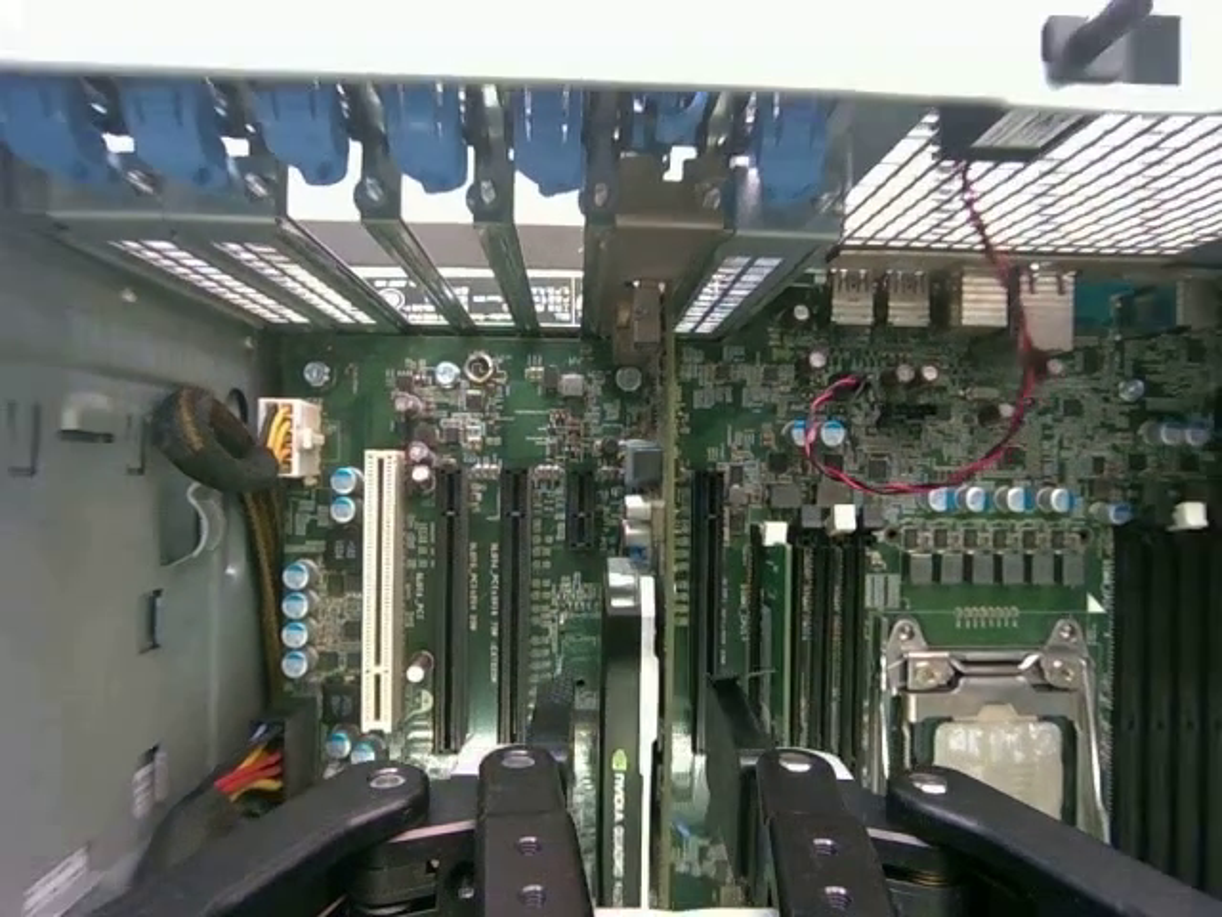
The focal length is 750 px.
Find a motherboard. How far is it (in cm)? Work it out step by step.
Pixel: (892, 631)
Edges: (288, 612), (1112, 595)
Size in pixels = √((1112 - 288)² + (612 - 595)²) = 824 px
Physical size ≈ 27.0 cm
Depth = focal length × physical size / size in pixels = 750 × 27.0 / 824 = 24.6 cm
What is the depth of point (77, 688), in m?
0.154
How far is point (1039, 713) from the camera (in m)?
0.244
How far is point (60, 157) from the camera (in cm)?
12.3
